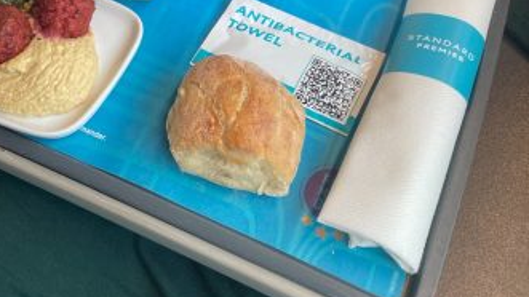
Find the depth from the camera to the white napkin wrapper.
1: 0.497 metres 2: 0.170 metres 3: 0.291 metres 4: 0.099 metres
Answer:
1
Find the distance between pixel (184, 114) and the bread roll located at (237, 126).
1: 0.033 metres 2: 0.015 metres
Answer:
1
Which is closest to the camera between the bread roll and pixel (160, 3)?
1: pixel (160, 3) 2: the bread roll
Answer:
2
